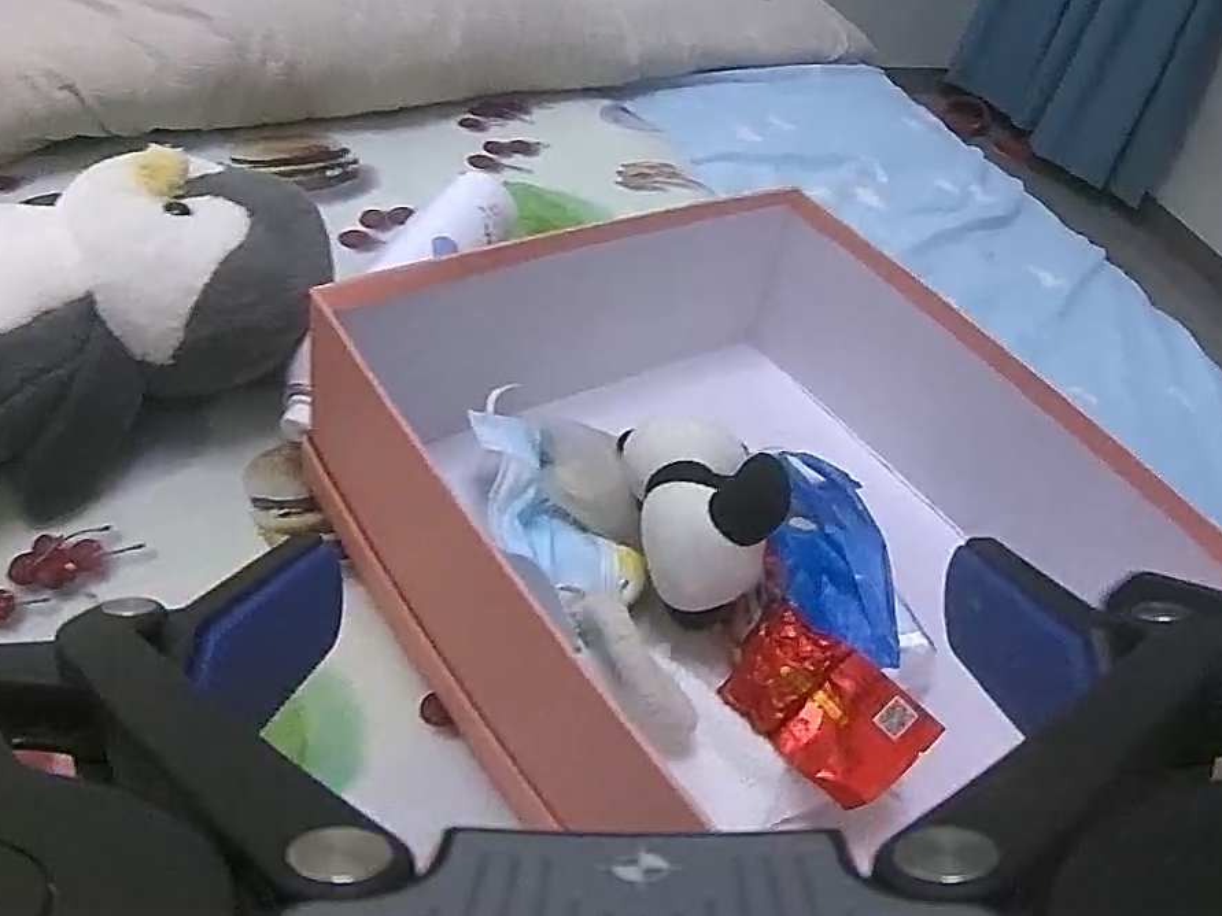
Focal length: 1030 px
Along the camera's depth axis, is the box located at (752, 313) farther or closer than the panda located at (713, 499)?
farther
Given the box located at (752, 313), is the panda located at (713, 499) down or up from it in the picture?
down
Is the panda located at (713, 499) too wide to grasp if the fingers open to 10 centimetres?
no
